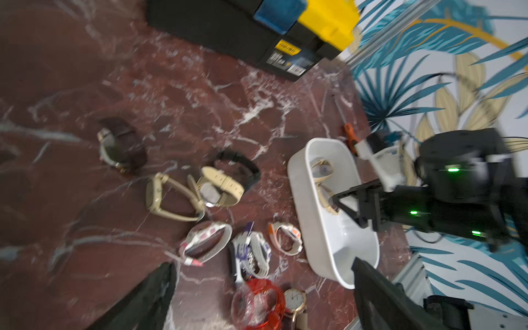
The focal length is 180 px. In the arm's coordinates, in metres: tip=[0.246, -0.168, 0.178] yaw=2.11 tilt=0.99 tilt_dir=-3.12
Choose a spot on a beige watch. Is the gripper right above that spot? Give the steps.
Beige watch: at (160, 179)
Spot straight below the gripper: (183, 251)
Offset right in the image ~ -0.037 m
Offset up in the image ~ 0.071 m
Image right, in the arm's axes = (cos(yaw), sin(yaw)) = (cos(2.11), sin(2.11)) = (-0.513, 0.858)
Image up, in the arm's axes = (-sin(yaw), cos(yaw)) = (-0.858, -0.513)
Move = offset right * image right + offset up * image up = -0.037 * (-0.513, 0.858) + 0.071 * (-0.858, -0.513) = (-0.042, -0.068) m
Goal = tip + move = (0.246, -0.168) + (-0.042, -0.068) = (0.204, -0.236) m
Distance to move = sqrt((-0.042)**2 + (-0.068)**2) = 0.080 m
Lined up (within 0.02 m)? 0.080 >= 0.02, so no
